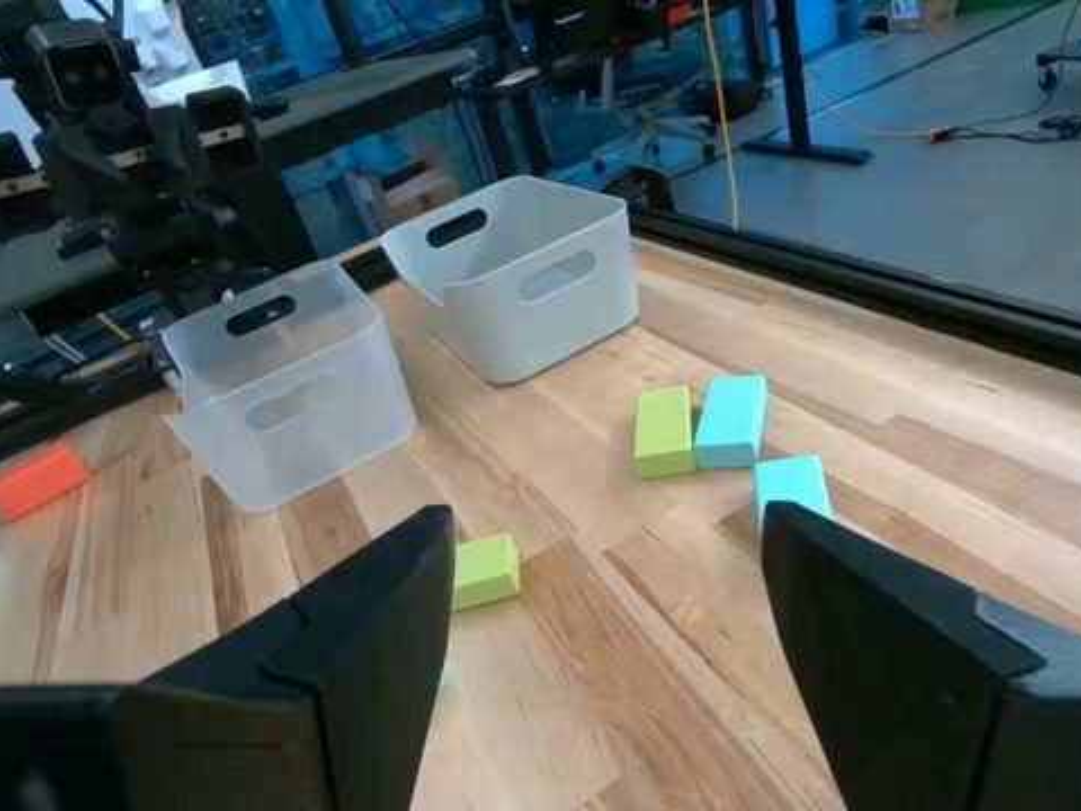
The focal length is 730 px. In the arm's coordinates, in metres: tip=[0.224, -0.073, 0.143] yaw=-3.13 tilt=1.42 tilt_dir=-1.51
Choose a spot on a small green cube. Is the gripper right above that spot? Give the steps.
Small green cube: pixel (485, 564)
Where the gripper would land: below the image
Gap right in the image ≈ -0.083 m
Gap up in the image ≈ 0.170 m
Image right, in the arm's axes = (cos(yaw), sin(yaw)) = (cos(-3.13), sin(-3.13)) = (-1.000, -0.012)
Image up, in the arm's axes = (-sin(yaw), cos(yaw)) = (0.012, -1.000)
Move = gap right × image right + gap up × image up = -0.083 × (-1.000, -0.012) + 0.170 × (0.012, -1.000) = (0.085, -0.169) m
Target = tip + move = (0.224, -0.073) + (0.085, -0.169) = (0.309, -0.242) m
Length of the move = √(0.085² + (-0.169)²) = 0.189 m
Lined up (within 0.02 m)? 0.189 ≥ 0.02, so no
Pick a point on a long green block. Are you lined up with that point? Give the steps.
Long green block: pixel (660, 413)
Where the gripper would land: below the image
Gap right in the image ≈ 0.012 m
Gap up in the image ≈ 0.255 m
Image right, in the arm's axes = (cos(yaw), sin(yaw)) = (cos(-3.13), sin(-3.13)) = (-1.000, -0.012)
Image up, in the arm's axes = (-sin(yaw), cos(yaw)) = (0.012, -1.000)
Move = gap right × image right + gap up × image up = 0.012 × (-1.000, -0.012) + 0.255 × (0.012, -1.000) = (-0.009, -0.255) m
Target = tip + move = (0.224, -0.073) + (-0.009, -0.255) = (0.215, -0.328) m
Length of the move = √((-0.009)² + (-0.255)²) = 0.255 m
Lined up (within 0.02 m)? 0.255 ≥ 0.02, so no
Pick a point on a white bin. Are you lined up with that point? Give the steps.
White bin: pixel (296, 395)
Where the gripper would land: below the image
Gap right in the image ≈ -0.191 m
Gap up in the image ≈ 0.288 m
Image right, in the arm's axes = (cos(yaw), sin(yaw)) = (cos(-3.13), sin(-3.13)) = (-1.000, -0.012)
Image up, in the arm's axes = (-sin(yaw), cos(yaw)) = (0.012, -1.000)
Move = gap right × image right + gap up × image up = -0.191 × (-1.000, -0.012) + 0.288 × (0.012, -1.000) = (0.194, -0.286) m
Target = tip + move = (0.224, -0.073) + (0.194, -0.286) = (0.418, -0.359) m
Length of the move = √(0.194² + (-0.286)²) = 0.346 m
Lined up (within 0.02 m)? 0.346 ≥ 0.02, so no
